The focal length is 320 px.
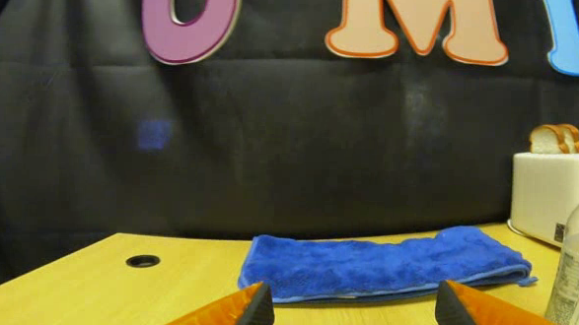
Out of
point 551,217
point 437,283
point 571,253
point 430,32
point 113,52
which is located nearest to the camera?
point 571,253

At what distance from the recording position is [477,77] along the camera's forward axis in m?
0.45

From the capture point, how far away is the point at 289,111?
48.4cm

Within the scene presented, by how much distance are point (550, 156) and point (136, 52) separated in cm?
70.9

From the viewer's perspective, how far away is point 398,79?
458 mm

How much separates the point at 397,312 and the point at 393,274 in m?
0.04

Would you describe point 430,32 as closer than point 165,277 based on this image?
No

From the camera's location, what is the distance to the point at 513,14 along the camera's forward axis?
426 mm

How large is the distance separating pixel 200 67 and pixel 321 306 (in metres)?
0.42

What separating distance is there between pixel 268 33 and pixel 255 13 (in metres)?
0.05

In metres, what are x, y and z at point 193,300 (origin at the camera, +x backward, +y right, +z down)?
(-0.312, -0.114, 0.170)

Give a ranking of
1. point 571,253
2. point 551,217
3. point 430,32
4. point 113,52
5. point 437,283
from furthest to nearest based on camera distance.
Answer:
point 113,52 → point 430,32 → point 551,217 → point 437,283 → point 571,253

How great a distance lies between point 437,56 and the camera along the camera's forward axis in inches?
17.54

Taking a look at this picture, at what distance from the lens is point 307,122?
0.49 metres

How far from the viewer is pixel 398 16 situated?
1.394 ft

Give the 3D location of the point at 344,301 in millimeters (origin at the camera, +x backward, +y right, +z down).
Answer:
(-293, 49, 161)

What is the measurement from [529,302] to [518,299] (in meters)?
0.01

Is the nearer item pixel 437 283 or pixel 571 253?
pixel 571 253

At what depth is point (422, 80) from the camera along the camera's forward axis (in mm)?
457

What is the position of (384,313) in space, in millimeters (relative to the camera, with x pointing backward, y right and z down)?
(-268, 83, 168)

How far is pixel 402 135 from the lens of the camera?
478 millimetres

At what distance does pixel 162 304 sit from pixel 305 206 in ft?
0.97

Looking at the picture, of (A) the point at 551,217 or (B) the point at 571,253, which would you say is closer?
(B) the point at 571,253
